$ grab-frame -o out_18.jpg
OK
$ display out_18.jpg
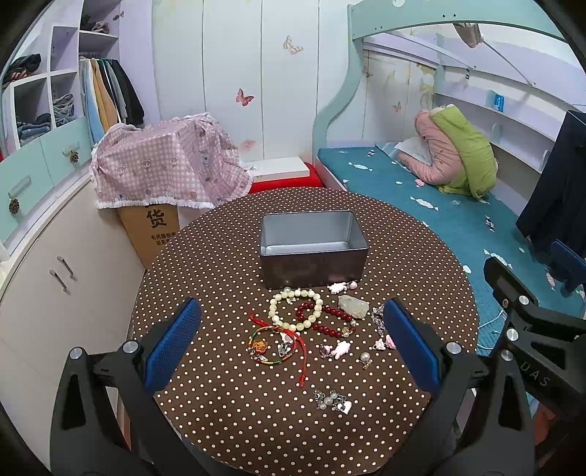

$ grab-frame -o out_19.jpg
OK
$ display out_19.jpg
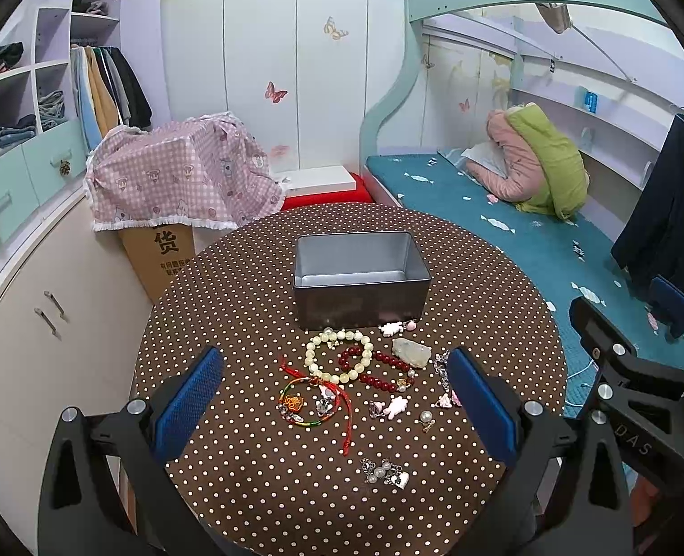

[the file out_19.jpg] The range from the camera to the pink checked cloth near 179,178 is 774 millimeters.
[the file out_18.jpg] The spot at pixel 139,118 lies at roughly 1038 millimeters from the camera.
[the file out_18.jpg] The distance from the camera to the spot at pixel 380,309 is 274 millimeters.
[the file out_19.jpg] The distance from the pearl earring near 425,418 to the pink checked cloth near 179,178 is 955 millimeters.
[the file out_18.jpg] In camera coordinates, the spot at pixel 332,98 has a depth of 1408 millimeters.
